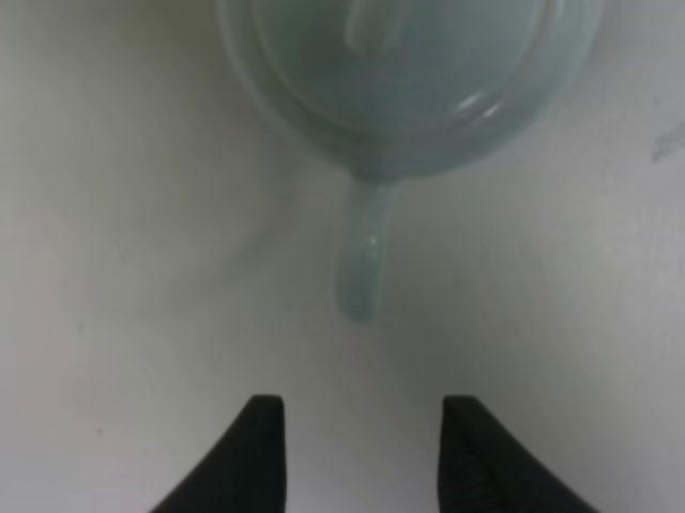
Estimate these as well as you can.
Q: Does the point at (506,39) appear closer to the camera than the point at (172,407) in this picture? Reply YES or NO.
A: YES
Q: Find a teapot and give the pixel.
A: (407,75)
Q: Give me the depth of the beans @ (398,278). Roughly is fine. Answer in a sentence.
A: I'd need a view that shows the beans, and this one doesn't.
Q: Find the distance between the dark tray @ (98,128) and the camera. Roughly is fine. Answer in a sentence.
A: I don't see a dark tray.
